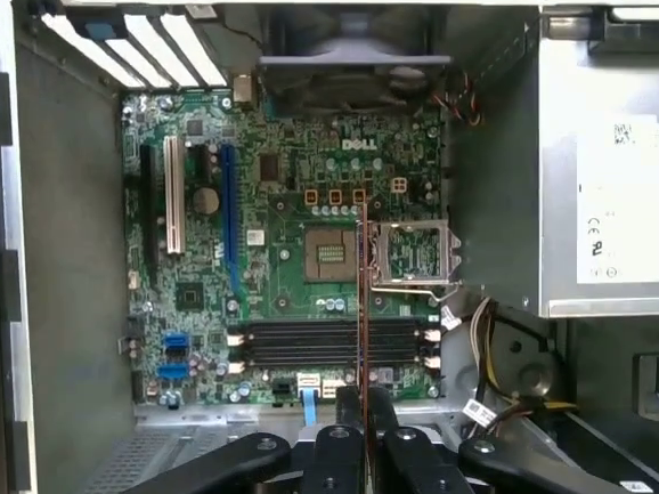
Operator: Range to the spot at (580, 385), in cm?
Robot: About 34.1 cm.
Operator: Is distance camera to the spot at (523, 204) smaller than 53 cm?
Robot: Yes.
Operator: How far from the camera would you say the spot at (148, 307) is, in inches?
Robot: About 13.7 in.
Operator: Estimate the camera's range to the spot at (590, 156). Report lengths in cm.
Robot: About 20.9 cm.
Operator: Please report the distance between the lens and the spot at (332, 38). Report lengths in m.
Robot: About 0.209 m.
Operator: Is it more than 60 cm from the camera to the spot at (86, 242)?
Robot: No.
